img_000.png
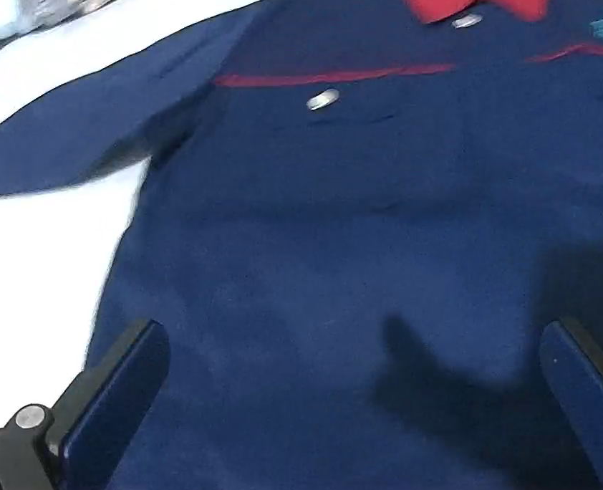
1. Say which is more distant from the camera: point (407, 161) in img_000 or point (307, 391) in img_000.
Point (407, 161) in img_000
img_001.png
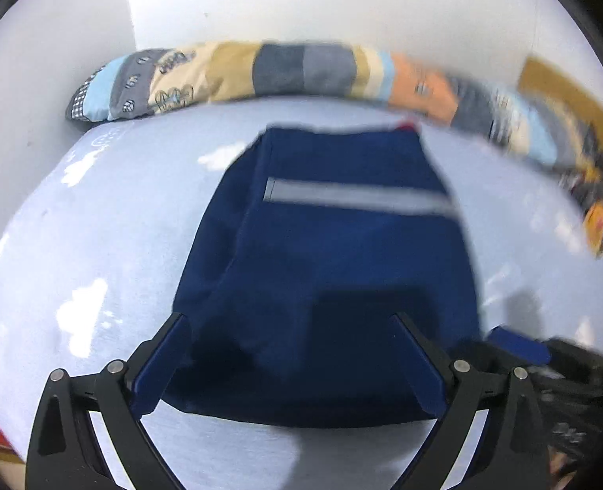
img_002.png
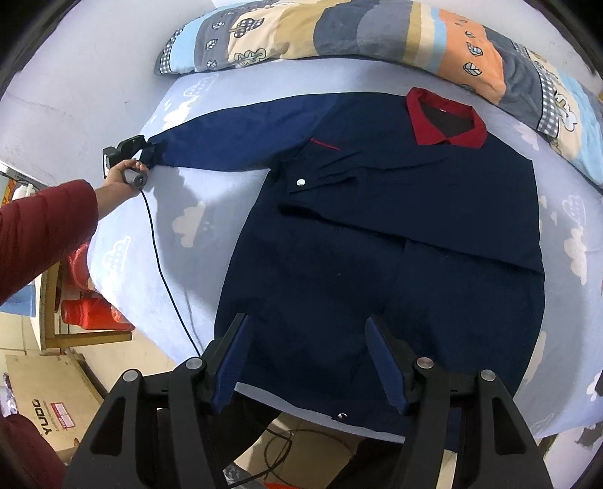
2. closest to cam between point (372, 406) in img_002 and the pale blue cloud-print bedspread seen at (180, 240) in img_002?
Point (372, 406) in img_002
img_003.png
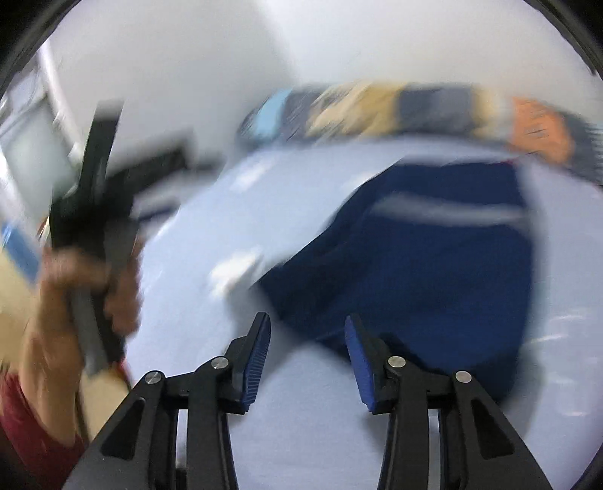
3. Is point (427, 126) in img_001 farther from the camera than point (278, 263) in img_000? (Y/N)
Y
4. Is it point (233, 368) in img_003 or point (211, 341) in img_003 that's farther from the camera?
Point (211, 341) in img_003
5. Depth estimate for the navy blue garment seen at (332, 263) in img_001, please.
18.1 centimetres
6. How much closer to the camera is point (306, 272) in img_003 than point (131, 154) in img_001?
14.7 centimetres
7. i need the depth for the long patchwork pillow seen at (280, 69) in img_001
41.9 centimetres
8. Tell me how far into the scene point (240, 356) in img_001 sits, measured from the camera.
13.9 centimetres
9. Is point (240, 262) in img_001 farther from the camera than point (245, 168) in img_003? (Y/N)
N
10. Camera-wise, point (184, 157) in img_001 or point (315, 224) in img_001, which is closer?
Point (315, 224) in img_001
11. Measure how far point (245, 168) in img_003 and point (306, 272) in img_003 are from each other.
63.2 centimetres
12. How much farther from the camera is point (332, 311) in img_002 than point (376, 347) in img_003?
22.0 centimetres
